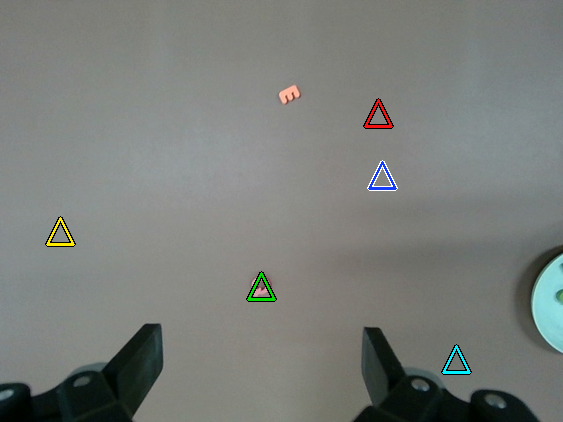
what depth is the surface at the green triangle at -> roughly 61.5 centimetres
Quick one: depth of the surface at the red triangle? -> roughly 56.9 centimetres
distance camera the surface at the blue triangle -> roughly 58.1 centimetres
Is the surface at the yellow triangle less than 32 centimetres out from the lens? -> nope
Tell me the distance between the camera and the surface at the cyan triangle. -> roughly 60.9 centimetres
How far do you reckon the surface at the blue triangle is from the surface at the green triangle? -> roughly 28.7 centimetres
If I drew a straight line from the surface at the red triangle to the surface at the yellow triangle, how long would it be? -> roughly 61.5 centimetres
